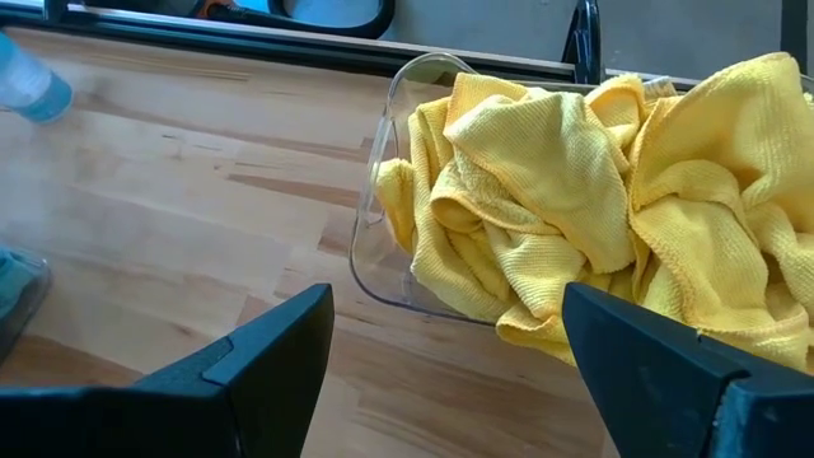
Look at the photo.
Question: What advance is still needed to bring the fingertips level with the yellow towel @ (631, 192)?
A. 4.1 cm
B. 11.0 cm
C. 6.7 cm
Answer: B. 11.0 cm

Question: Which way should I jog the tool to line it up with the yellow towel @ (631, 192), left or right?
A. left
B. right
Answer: B. right

